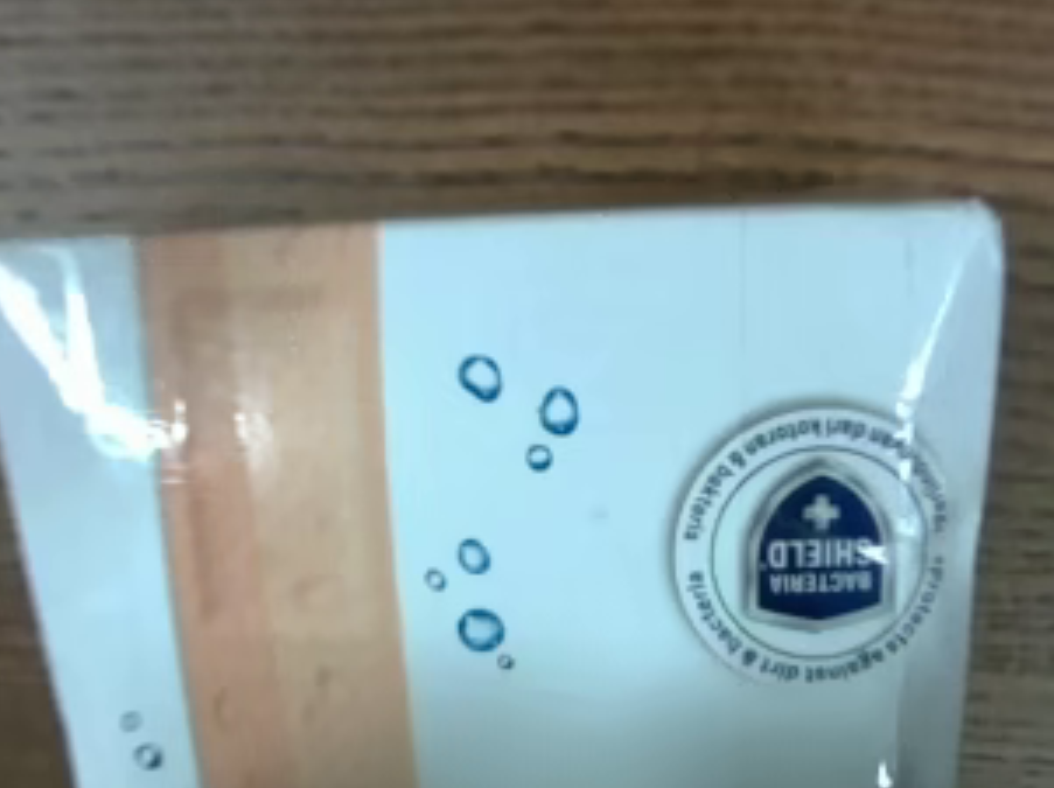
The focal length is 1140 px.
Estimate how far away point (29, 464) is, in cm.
9.3
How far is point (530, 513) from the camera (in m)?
0.089
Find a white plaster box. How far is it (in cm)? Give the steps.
Position in the image: (537, 604)
Endpoints: (54, 682), (961, 682)
Size in the image = 961 - 54 = 907 px
Physical size: about 7.7 cm
Depth = focal length * physical size / size in the image = 1140 * 7.7 / 907 = 9.7 cm
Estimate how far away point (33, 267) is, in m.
0.089
